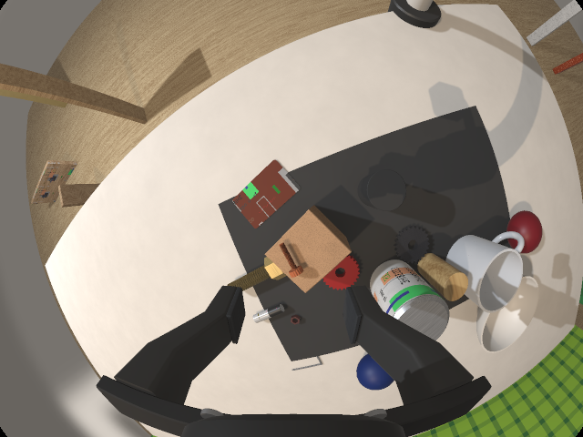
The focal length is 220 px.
Operator: What's farther from the viewpoint: the nut at pixel [295, 321] or the box at pixel [311, 248]? Answer in a sentence.
Robot: Between the nut at pixel [295, 321] and the box at pixel [311, 248], the one lying at greater depth is the nut.
Operator: What's farther from the viewpoint: the cylinder at pixel [443, 277] or the gear at pixel [345, 276]? Answer in a sentence.
Robot: Between the cylinder at pixel [443, 277] and the gear at pixel [345, 276], the one lying at greater depth is the gear.
Operator: What's farther from the viewpoint: pixel [382, 184] or the can at pixel [409, 298]? Answer in a sentence.
Robot: Between pixel [382, 184] and the can at pixel [409, 298], the one lying at greater depth is pixel [382, 184].
